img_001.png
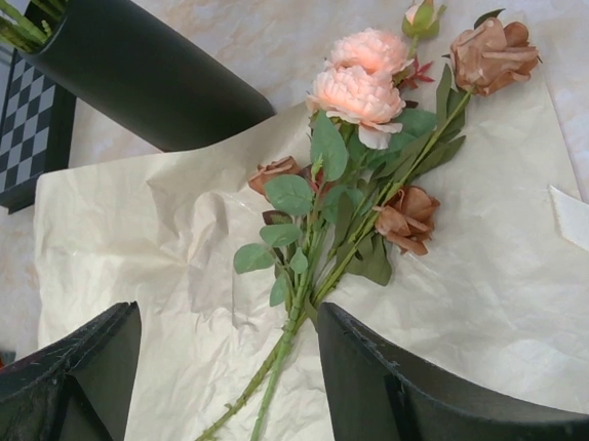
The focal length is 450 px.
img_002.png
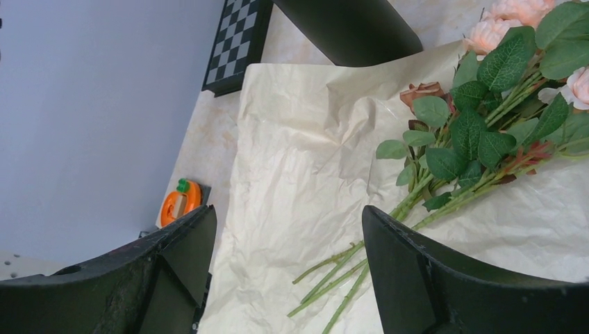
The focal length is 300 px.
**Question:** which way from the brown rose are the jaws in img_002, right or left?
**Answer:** left

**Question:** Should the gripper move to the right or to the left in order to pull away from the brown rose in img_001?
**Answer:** left

